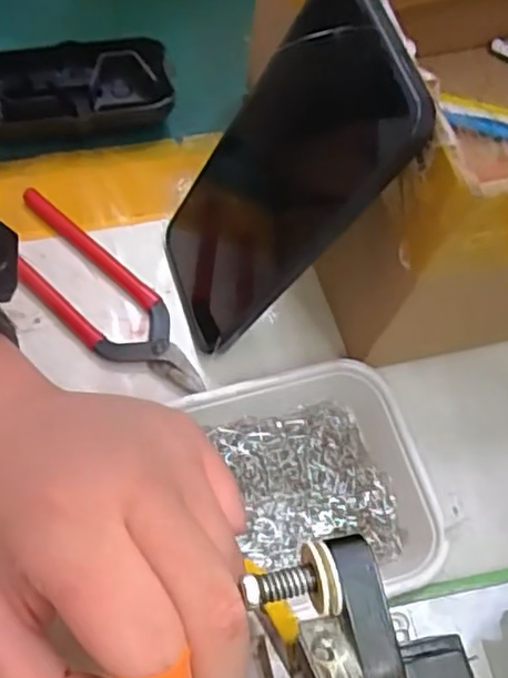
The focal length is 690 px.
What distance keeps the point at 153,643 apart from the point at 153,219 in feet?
0.850

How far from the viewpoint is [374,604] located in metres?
0.176

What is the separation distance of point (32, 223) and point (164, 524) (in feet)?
0.790

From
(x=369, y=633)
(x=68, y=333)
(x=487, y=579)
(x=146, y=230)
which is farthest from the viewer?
(x=146, y=230)

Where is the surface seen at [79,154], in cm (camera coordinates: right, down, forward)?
(-10.1, -10.5, 39.2)

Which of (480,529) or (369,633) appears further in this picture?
(480,529)

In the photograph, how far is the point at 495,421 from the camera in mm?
349

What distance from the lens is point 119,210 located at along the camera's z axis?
1.253ft

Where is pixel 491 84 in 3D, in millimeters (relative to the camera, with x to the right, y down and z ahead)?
(145, -156, 456)

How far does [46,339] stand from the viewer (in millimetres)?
341

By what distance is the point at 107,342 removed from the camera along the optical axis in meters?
0.336

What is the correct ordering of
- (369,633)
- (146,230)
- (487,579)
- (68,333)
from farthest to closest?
1. (146,230)
2. (68,333)
3. (487,579)
4. (369,633)

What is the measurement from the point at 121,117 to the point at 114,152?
0.88 inches

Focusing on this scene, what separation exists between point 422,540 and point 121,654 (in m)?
0.187

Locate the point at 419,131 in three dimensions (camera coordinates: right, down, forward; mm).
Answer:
(52, -65, 231)

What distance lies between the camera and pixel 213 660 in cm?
17.4

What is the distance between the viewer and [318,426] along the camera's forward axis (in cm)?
32.9

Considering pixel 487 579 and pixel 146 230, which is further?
pixel 146 230

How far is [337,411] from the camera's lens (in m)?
0.337

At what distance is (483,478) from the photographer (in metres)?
0.337

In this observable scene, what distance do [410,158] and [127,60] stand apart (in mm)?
221

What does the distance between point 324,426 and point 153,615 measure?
17.6 cm
